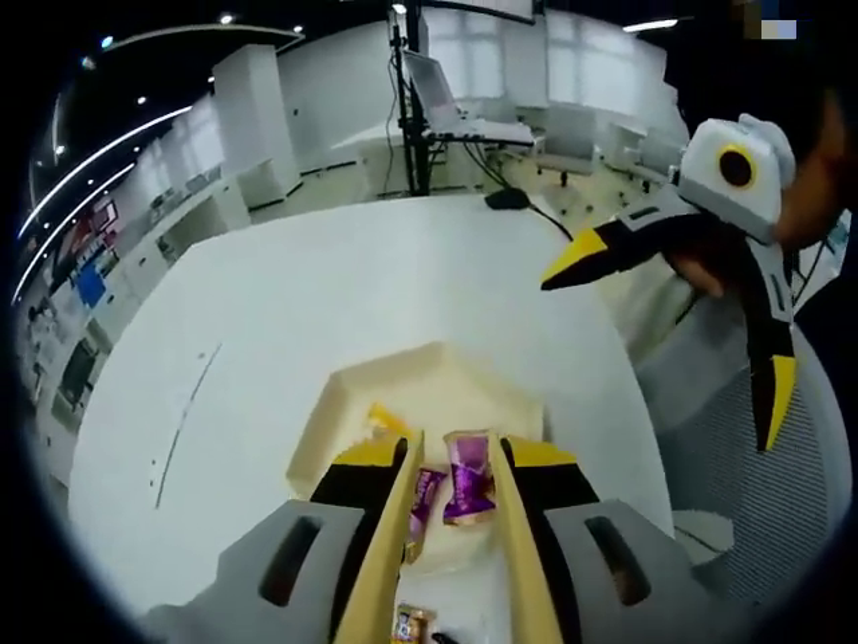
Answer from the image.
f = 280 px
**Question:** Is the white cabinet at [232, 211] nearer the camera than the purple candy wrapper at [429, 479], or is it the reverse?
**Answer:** Should be the purple candy wrapper.

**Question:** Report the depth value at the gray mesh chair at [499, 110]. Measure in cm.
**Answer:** 328.8 centimeters.

